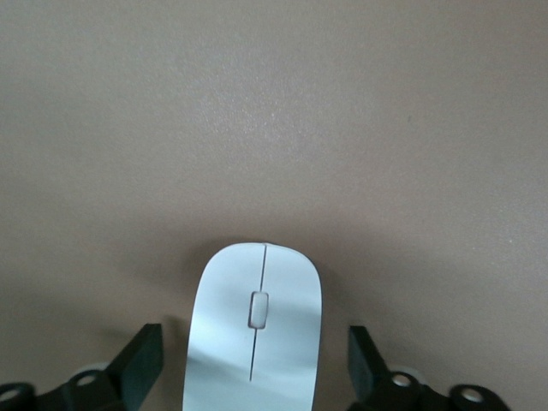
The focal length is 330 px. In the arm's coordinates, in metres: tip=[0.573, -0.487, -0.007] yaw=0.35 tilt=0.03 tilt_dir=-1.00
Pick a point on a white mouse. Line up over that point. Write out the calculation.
White mouse: at (254, 335)
Going straight down, the gripper lands at: (255, 334)
Offset right in the image ~ 0.001 m
Offset up in the image ~ 0.011 m
Image right, in the arm's axes = (cos(yaw), sin(yaw)) = (cos(0.35), sin(0.35)) = (0.939, 0.343)
Image up, in the arm's axes = (-sin(yaw), cos(yaw)) = (-0.343, 0.939)
Move = offset right * image right + offset up * image up = 0.001 * (0.939, 0.343) + 0.011 * (-0.343, 0.939) = (-0.003, 0.011) m
Target = tip + move = (0.573, -0.487) + (-0.003, 0.011) = (0.570, -0.476) m
Distance to move = sqrt((-0.003)**2 + 0.011**2) = 0.011 m
Lined up before the move (within 0.02 m)? 0.011 < 0.02, so yes
